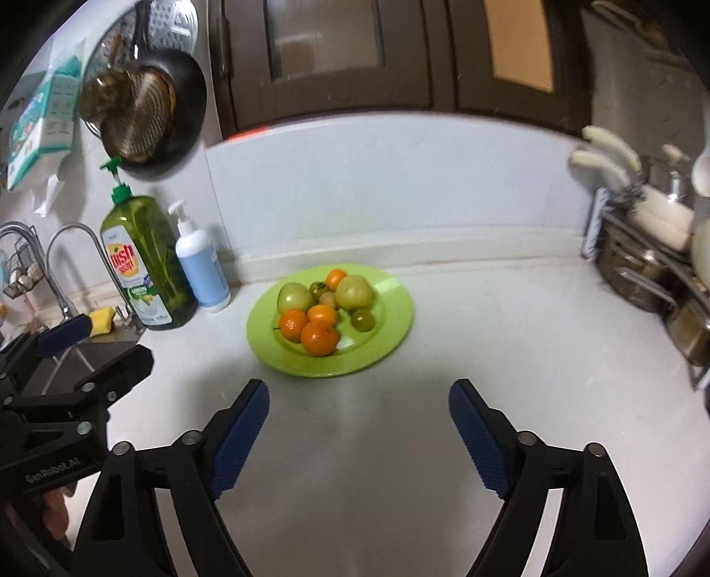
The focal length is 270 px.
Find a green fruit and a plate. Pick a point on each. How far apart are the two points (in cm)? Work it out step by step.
Green fruit: pixel (294, 295), depth ≈ 34.8 cm
Plate: pixel (358, 349), depth ≈ 31.0 cm
Gap across the image ≈ 10.5 cm
Depth gap = 34.8 - 31.0 = 3.8 cm
Straight-line distance = √(gap across the image² + depth gap²) = √(10.5² + 3.8²) = 11.2 cm
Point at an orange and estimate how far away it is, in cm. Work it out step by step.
Pixel: (319, 337)
Edge pixels: (301, 332), (336, 345)
Size in pixels = √((336 - 301)² + (345 - 332)²) = 37 px
True size ≈ 4.1 cm
Distance from the camera = focal length × true size / size in pixels = 270 × 4.1 / 37 = 29.9 cm
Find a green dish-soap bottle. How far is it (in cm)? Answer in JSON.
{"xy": [136, 233], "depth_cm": 28.1}
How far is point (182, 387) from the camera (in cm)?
29.1
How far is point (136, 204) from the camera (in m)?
0.280
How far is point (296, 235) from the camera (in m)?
0.438
